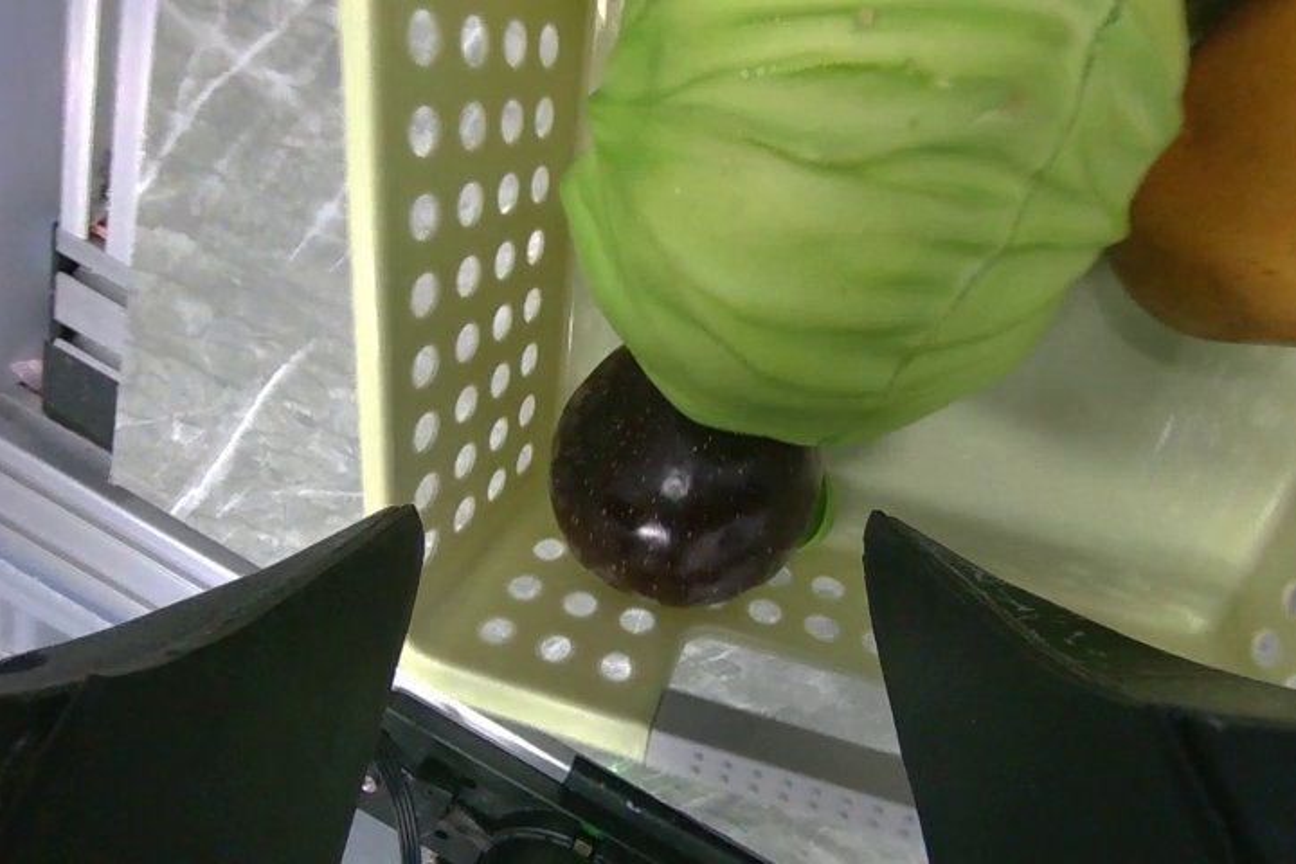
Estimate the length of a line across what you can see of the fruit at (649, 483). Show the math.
Actual size ≈ 5.8 cm
Edges: (557, 434), (787, 557)
Size in pixels = √((787 - 557)² + (557 - 434)²) = 261 px
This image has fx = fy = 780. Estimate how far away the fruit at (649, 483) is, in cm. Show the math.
Distance from the camera = focal length · actual size / size in pixels = 780 · 5.8 / 261 = 17.3 cm
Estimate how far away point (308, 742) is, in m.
0.102
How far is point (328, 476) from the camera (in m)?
0.271
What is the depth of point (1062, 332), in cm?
18.7
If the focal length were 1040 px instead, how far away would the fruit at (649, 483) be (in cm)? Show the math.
Distance from the camera = focal length · actual size / size in pixels = 1040 · 5.8 / 261 = 23.1 cm
